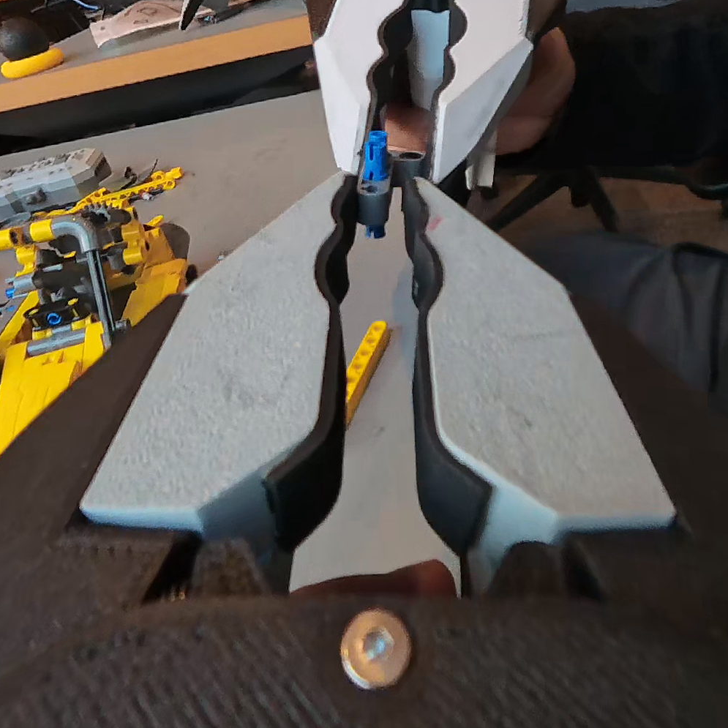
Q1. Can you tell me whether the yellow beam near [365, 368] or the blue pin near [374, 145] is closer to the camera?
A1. The blue pin.

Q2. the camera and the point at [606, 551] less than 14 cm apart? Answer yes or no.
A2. Yes.

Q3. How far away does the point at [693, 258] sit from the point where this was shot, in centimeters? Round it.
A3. Approx. 35 cm.

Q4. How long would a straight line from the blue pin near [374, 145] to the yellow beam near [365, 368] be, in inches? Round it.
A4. Approx. 5 in.

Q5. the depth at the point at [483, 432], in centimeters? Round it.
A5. Approx. 8 cm.

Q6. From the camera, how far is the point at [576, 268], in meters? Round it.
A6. Approx. 0.37 m.

